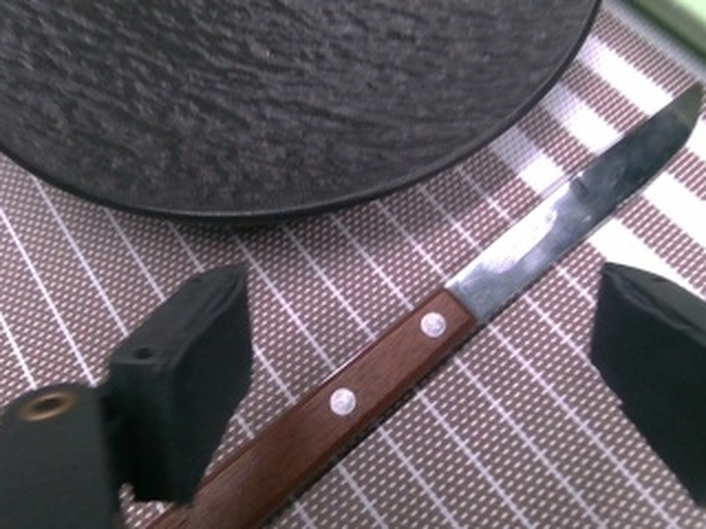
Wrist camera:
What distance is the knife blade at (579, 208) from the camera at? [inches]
5.2
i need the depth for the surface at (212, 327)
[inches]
3.0
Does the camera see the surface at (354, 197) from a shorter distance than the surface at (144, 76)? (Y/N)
Y.
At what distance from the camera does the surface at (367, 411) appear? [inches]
4.5
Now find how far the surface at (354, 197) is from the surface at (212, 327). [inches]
2.1
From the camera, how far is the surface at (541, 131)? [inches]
5.7
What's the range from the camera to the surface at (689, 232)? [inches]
5.1
